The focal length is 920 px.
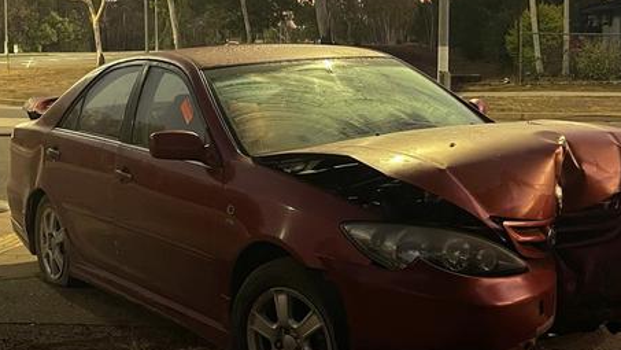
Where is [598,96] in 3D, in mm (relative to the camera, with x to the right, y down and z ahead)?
(7431, -2020, 23567)

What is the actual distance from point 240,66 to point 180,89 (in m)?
0.32

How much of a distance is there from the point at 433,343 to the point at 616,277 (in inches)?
34.4

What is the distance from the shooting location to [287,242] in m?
3.51

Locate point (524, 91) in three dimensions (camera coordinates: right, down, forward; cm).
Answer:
(610, -239, 2616)

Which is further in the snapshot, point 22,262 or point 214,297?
point 22,262

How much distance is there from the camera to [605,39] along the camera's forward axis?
3053 cm

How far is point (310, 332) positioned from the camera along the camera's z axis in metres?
3.50

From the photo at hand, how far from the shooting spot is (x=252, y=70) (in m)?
4.58

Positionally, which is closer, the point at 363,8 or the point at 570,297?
the point at 570,297

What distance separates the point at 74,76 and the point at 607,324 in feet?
96.8

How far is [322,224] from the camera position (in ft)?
11.2

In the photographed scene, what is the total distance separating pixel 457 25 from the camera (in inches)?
2131

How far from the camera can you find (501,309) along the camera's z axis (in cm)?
317

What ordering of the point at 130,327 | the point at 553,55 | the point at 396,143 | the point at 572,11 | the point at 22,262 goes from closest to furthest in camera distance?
the point at 396,143
the point at 130,327
the point at 22,262
the point at 553,55
the point at 572,11

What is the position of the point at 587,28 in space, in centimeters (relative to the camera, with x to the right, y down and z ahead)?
(1508, -799, 4980)

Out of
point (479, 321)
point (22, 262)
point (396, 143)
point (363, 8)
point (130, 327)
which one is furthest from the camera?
point (363, 8)

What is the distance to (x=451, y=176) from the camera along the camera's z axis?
3.37 m

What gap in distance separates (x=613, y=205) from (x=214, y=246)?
166cm

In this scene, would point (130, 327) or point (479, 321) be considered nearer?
point (479, 321)

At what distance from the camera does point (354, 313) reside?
3.32m

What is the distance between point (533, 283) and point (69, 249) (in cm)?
296

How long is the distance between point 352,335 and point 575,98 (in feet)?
69.1
